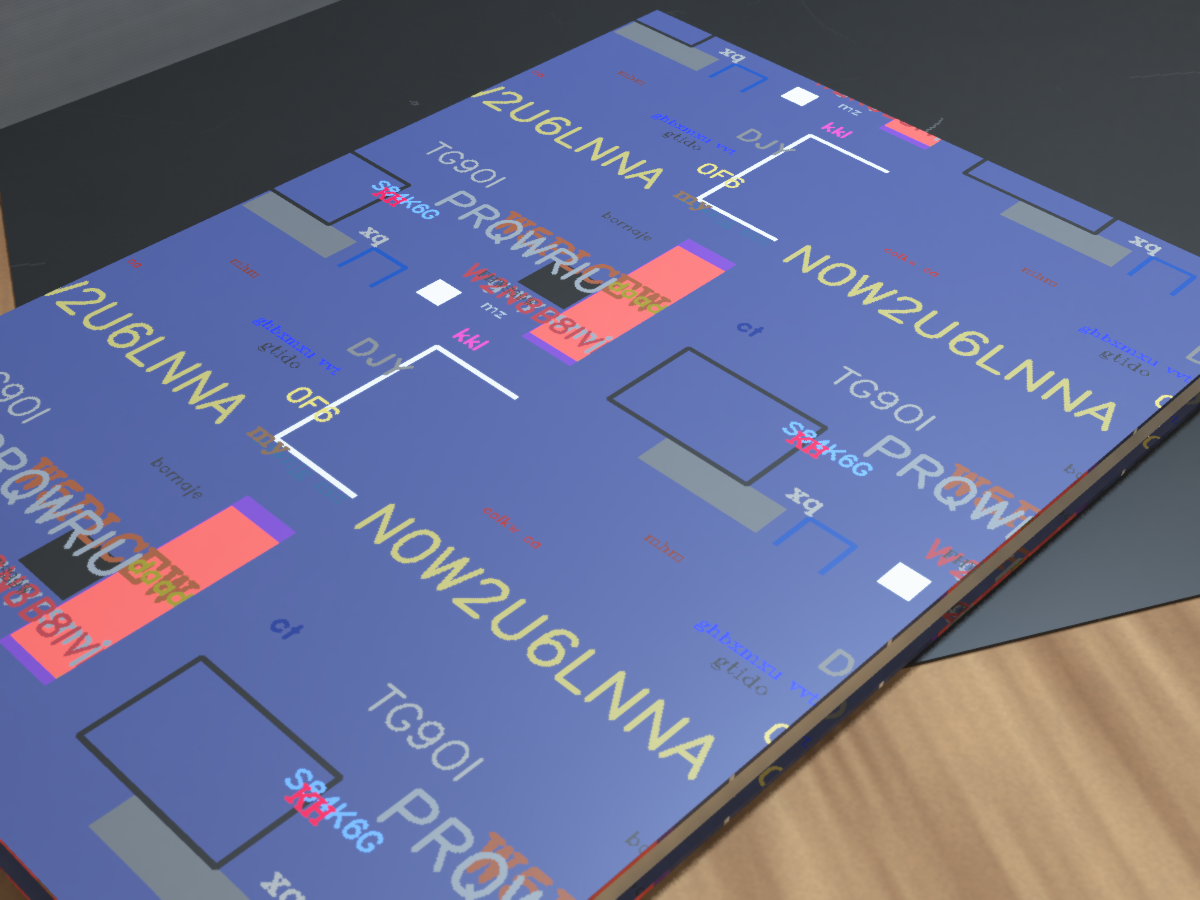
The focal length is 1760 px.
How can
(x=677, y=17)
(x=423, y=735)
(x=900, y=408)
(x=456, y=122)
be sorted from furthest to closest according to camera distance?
(x=677, y=17) → (x=456, y=122) → (x=900, y=408) → (x=423, y=735)

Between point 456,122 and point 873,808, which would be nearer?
point 873,808

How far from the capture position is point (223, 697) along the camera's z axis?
0.213 m

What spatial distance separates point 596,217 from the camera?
0.970ft

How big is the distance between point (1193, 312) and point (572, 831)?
142mm

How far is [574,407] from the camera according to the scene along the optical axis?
25.7 cm

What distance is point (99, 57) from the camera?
0.337m

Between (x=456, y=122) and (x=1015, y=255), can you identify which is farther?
(x=456, y=122)

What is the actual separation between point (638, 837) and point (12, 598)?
0.286 ft

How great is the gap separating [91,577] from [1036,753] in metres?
0.123

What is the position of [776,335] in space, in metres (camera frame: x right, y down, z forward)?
(0.027, -0.018, 0.272)

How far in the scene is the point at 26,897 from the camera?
201mm

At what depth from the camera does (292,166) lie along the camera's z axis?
32.2cm

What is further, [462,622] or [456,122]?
[456,122]

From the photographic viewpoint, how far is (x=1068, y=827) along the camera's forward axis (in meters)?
0.214

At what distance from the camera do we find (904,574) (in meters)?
0.232

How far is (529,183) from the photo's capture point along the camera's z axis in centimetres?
30.3

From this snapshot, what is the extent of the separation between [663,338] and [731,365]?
12 millimetres

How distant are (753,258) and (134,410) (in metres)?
0.102

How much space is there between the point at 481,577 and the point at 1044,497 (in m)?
0.080

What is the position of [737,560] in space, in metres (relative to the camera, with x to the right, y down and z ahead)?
(0.018, 0.015, 0.233)

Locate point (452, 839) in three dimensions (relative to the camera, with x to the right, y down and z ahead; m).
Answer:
(-0.017, 0.044, 0.198)

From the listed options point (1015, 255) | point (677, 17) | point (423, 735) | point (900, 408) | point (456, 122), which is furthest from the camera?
point (677, 17)
